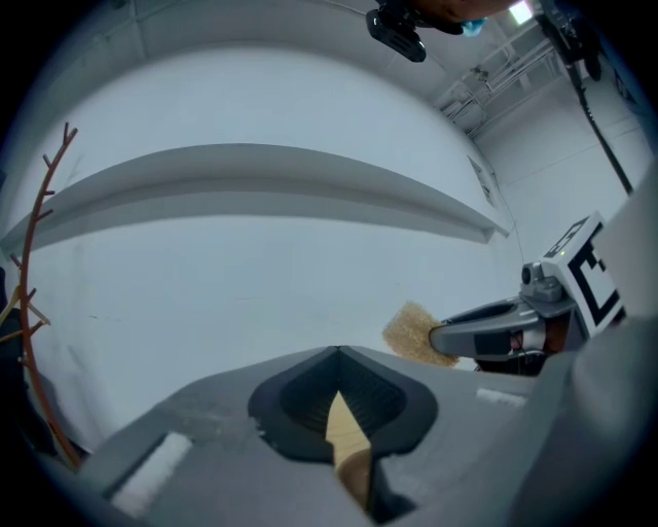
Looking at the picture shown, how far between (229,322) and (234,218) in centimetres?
32.0

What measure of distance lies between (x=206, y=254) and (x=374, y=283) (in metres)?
0.577

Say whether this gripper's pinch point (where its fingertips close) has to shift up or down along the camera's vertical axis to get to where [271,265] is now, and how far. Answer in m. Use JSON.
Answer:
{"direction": "up", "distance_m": 0.055}

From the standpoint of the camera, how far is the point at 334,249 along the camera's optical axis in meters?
0.535

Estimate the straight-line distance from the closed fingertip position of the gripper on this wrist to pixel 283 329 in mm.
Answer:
397

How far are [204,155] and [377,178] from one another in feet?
1.876

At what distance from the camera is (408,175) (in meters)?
0.501

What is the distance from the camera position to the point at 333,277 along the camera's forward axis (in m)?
0.521

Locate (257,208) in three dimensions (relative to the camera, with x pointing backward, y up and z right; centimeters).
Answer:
(-46.3, 18.8, -24.3)

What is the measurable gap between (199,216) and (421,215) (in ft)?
3.071

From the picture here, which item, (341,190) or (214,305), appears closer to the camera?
(214,305)

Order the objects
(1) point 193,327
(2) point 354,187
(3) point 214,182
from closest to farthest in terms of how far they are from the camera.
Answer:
(1) point 193,327
(3) point 214,182
(2) point 354,187

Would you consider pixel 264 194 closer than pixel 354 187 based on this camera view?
Yes

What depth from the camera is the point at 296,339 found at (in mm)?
454

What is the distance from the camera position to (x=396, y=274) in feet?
1.998

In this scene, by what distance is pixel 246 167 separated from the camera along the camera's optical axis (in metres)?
0.406

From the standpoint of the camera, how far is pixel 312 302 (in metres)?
0.487

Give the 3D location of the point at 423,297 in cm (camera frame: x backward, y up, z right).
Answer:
(-64.3, -14.8, 41.7)

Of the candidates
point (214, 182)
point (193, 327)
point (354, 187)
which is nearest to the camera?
point (193, 327)

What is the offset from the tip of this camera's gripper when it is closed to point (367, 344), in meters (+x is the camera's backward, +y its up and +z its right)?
(-0.418, -0.236, 0.123)

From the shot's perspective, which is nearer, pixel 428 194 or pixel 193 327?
pixel 193 327

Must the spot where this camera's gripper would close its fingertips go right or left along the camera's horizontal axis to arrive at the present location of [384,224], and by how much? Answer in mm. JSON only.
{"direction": "right", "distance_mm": 211}

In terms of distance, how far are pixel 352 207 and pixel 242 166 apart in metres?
0.413

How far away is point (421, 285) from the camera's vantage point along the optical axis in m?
0.648

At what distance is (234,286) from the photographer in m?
0.414

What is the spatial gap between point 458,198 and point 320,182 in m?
0.693

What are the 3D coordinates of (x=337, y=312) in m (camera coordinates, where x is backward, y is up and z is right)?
(-0.510, -0.158, 0.020)
